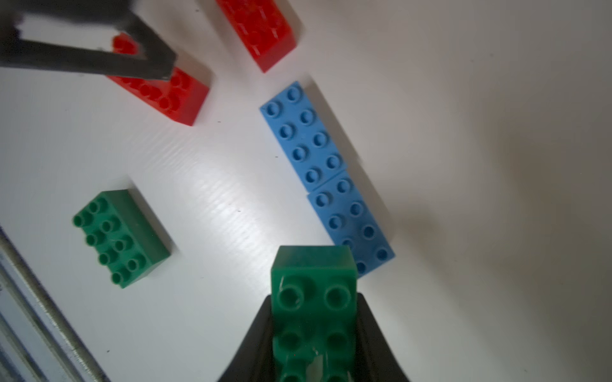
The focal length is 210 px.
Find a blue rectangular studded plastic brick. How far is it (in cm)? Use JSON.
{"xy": [290, 114], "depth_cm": 14.2}
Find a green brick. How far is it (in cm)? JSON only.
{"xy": [118, 229], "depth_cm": 15.8}
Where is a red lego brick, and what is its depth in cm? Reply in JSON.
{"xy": [177, 97], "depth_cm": 14.8}
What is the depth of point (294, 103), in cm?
14.0
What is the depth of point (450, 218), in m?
0.16
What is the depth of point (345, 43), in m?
0.16
